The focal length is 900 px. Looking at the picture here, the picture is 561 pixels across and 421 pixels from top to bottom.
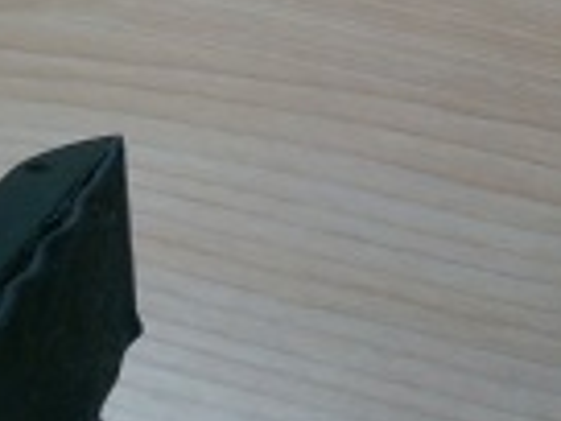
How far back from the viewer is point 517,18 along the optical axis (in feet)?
0.68

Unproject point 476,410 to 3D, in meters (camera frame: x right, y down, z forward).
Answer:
(0.034, 0.035, 0.157)

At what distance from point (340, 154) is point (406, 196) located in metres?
0.02

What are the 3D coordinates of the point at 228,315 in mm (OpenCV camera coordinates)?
(-9, 20, 176)

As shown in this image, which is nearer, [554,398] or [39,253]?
[39,253]

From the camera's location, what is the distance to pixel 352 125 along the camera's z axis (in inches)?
7.77

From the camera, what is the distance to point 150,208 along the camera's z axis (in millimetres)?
194

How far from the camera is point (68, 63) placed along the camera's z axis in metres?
0.22

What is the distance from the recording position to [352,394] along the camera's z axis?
0.535 ft

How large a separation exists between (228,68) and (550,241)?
0.09m

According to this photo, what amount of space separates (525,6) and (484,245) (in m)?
0.07

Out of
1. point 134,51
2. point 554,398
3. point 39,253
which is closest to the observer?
point 39,253

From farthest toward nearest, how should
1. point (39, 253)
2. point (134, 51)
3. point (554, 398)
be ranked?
1. point (134, 51)
2. point (554, 398)
3. point (39, 253)

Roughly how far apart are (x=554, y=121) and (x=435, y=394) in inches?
2.64

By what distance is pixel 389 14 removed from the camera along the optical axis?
0.708ft

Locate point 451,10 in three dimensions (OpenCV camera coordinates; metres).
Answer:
(0.042, -0.049, 0.213)

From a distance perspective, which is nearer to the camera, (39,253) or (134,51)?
(39,253)

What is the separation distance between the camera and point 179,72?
0.705ft

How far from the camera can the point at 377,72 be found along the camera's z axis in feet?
0.67

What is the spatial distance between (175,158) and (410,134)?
2.04 inches

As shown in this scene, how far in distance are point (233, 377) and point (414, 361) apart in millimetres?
33

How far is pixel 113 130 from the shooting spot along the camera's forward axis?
0.21 meters
